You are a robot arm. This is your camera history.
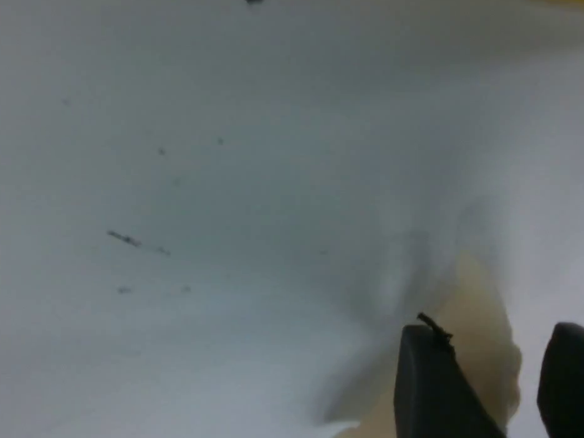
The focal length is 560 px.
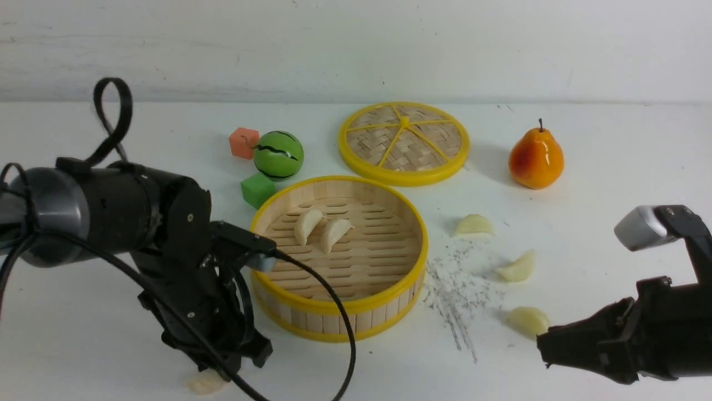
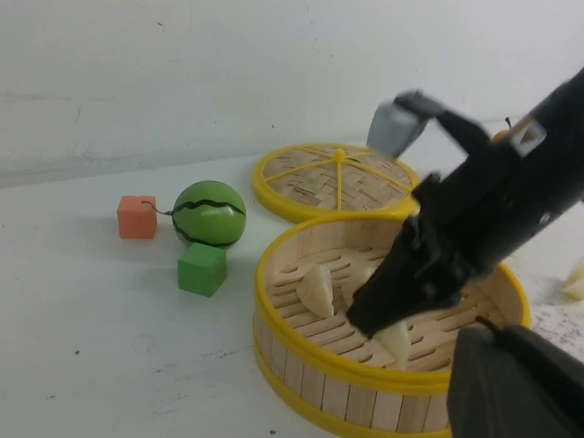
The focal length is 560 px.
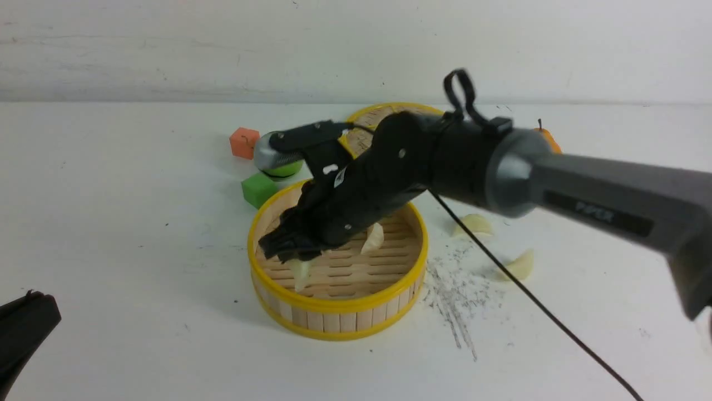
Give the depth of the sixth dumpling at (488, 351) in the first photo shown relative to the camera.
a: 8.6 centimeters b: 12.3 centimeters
b
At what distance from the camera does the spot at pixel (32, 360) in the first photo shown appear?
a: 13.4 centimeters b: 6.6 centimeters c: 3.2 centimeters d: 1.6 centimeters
a
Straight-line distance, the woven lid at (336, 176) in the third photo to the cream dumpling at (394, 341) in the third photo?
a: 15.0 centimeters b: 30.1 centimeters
b
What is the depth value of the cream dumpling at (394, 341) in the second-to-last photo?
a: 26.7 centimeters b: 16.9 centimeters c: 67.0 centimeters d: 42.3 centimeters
d
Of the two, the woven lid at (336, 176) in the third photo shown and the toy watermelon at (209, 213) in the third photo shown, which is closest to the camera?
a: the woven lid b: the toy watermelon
b
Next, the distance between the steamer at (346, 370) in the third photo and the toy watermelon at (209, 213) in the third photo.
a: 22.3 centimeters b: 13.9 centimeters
a
